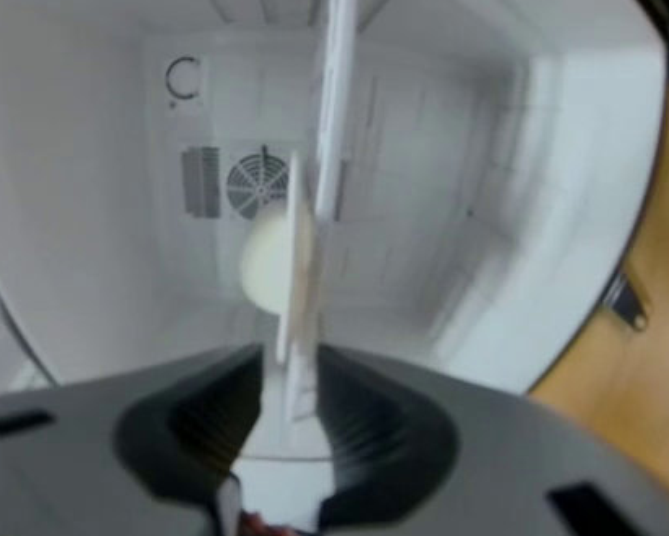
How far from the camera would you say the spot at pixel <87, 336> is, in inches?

Around 5.7 in.

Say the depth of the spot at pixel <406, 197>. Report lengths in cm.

Its depth is about 28.8 cm.

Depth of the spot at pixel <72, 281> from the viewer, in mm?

Roughly 125 mm from the viewpoint.

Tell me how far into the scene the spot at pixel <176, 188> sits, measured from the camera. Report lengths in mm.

Somewhere near 239 mm.

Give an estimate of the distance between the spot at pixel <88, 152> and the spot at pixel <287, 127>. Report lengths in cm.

18.9 cm or so.

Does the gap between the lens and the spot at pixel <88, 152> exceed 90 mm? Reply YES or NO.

YES

